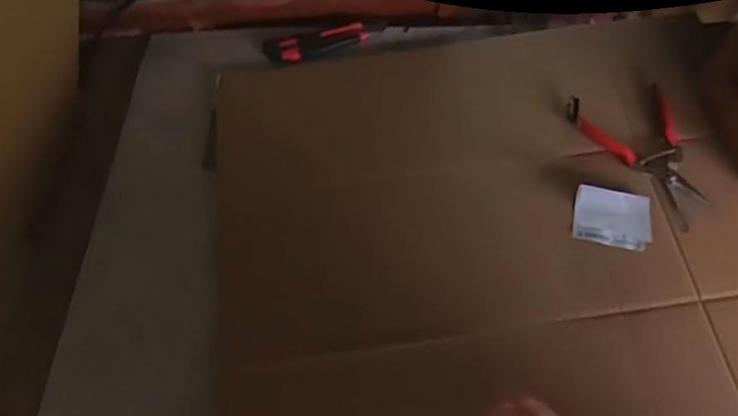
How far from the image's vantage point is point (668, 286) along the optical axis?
60.9 centimetres

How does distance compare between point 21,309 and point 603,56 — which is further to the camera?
point 603,56

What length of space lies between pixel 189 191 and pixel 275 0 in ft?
0.95

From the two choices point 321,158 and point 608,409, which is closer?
point 608,409

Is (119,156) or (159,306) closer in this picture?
(159,306)

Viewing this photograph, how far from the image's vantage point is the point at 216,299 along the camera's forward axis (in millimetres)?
627

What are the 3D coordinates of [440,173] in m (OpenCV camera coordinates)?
(0.088, -0.043, 0.717)

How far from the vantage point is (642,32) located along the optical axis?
0.78 m

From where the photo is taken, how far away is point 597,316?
0.61 m

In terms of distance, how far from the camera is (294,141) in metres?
0.73

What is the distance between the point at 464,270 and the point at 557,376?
148mm

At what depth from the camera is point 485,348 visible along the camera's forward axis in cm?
62.8

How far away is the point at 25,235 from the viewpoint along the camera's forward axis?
61.0 centimetres

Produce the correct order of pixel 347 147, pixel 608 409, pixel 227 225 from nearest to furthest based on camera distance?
pixel 608 409
pixel 227 225
pixel 347 147

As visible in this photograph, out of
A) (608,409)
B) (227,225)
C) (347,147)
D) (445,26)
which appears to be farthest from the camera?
(445,26)

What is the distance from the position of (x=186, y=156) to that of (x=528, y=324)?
45.3cm

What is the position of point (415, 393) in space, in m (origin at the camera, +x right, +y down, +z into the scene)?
(0.050, 0.201, 0.623)

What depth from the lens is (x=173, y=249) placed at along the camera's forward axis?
0.66m

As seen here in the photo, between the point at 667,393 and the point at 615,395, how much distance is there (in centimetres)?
4.9

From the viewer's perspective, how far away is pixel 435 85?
0.78 metres

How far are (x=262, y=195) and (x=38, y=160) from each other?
0.778 ft

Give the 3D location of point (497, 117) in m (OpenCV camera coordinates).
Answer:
(0.164, -0.115, 0.735)

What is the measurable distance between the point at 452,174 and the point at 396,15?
26.4cm
